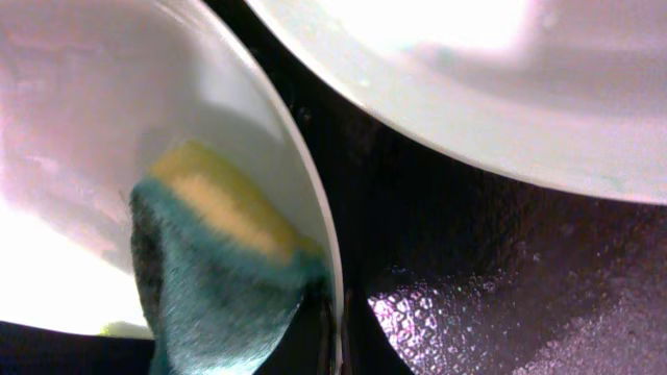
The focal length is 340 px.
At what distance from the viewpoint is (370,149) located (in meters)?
0.090

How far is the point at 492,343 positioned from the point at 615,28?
0.082 m

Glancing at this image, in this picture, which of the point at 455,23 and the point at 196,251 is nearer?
the point at 455,23

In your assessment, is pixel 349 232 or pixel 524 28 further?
pixel 349 232

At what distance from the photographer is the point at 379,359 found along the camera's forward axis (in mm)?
56

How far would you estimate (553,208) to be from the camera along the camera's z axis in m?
0.082

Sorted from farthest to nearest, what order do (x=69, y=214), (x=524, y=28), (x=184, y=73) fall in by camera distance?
(x=69, y=214) → (x=184, y=73) → (x=524, y=28)

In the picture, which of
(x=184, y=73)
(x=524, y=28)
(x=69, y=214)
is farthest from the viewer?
(x=69, y=214)

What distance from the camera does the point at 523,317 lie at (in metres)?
0.091

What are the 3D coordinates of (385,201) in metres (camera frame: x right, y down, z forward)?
(0.015, 0.004, 0.091)

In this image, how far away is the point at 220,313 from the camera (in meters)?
0.101

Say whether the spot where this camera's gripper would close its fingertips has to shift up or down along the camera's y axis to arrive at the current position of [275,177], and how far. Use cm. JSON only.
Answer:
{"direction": "up", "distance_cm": 3.7}

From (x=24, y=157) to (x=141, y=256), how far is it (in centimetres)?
5.3

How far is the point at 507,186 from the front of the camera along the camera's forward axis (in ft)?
0.273

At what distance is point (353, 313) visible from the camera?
72 mm

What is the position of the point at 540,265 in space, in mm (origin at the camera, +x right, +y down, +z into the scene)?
(54, 20, 86)

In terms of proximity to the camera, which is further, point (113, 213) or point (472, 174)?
point (113, 213)

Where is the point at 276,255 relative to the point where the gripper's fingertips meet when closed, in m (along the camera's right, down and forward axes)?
(-0.015, -0.015, 0.002)

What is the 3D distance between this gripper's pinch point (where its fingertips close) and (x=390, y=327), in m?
0.020

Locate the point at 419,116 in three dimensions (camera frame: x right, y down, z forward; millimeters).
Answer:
(21, -17, 80)

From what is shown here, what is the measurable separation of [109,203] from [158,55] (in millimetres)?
54

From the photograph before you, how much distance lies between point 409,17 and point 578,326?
0.090m

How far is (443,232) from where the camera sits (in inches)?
3.53

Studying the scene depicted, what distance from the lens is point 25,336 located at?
0.134 meters

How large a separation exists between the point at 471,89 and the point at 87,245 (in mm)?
134

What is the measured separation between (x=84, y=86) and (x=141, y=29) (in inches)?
1.09

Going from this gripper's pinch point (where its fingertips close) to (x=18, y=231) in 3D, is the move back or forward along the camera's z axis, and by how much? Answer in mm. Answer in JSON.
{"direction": "forward", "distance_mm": 27}
